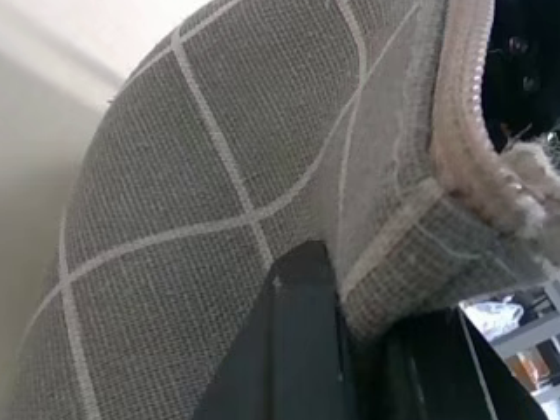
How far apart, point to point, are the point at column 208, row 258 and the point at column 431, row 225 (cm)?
5.6
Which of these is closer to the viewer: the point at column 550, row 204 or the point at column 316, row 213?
point at column 550, row 204
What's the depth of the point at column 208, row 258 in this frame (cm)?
11.3
